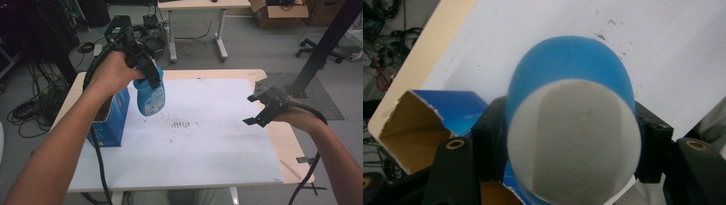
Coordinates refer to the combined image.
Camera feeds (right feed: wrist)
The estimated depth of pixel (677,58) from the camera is 13.2 inches.
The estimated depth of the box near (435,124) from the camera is 15.2 inches.
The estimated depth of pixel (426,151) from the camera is 12.7 inches.
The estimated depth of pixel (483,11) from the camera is 15.9 inches.
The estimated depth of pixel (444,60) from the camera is 17.1 inches.
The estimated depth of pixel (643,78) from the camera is 13.8 inches.
